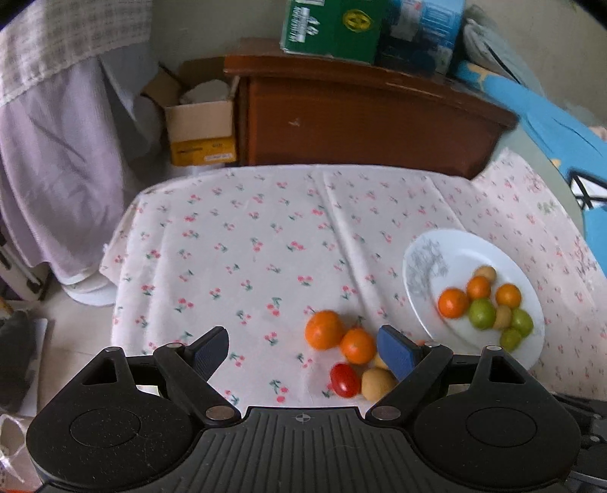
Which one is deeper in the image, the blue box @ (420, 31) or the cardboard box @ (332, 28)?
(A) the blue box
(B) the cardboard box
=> A
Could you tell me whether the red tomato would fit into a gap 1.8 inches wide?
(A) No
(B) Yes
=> B
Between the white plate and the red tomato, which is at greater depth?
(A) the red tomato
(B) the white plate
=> B
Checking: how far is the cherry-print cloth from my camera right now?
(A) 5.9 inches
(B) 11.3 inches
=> B
